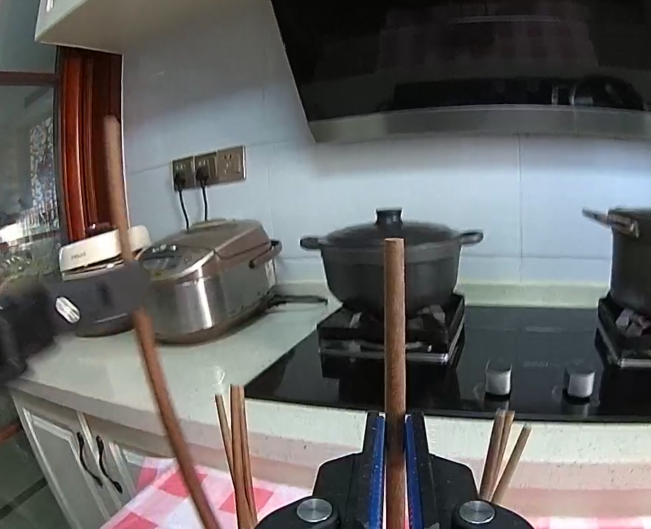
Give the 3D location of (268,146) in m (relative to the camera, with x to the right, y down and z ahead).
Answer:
(-0.152, -0.305, 1.096)

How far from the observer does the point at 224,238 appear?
2.863ft

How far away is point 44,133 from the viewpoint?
3.900 ft

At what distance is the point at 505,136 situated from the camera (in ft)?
2.84

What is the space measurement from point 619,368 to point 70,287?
640mm

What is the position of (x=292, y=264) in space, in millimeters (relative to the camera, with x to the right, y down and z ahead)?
(-85, -1, 1133)

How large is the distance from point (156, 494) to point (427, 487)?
0.57m

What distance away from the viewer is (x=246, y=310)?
0.91m

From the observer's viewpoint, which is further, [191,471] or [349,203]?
[349,203]

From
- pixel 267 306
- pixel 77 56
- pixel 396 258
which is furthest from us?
pixel 77 56

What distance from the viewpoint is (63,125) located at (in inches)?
46.91

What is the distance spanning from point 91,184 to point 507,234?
1270 mm

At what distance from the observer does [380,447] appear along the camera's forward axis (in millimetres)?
100

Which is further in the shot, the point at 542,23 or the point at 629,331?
the point at 542,23

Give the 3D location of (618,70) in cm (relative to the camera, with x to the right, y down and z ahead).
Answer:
(51.6, -38.5, 61.2)

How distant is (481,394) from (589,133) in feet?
1.91

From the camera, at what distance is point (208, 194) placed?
1.20 meters

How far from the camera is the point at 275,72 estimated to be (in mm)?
1049

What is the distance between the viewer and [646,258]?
0.50 meters

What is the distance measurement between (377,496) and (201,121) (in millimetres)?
1237

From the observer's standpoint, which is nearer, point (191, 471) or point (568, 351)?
point (191, 471)

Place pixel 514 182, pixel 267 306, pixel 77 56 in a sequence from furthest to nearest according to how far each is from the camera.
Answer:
1. pixel 77 56
2. pixel 267 306
3. pixel 514 182

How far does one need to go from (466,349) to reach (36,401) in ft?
2.99
